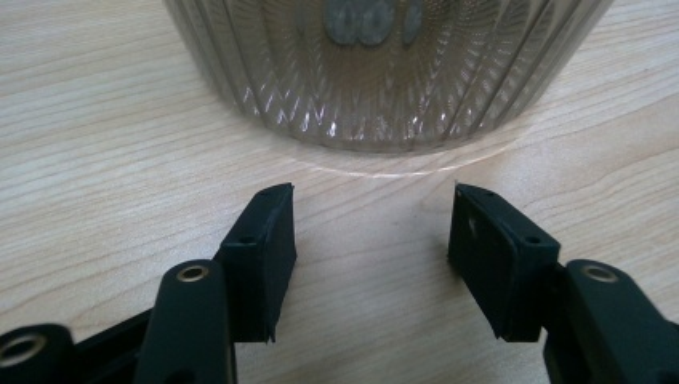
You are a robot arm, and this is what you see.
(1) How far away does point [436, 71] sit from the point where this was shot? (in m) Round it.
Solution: 0.09
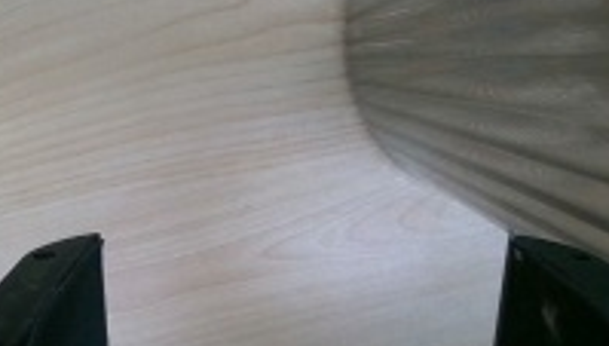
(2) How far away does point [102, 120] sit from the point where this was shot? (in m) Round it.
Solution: 0.33
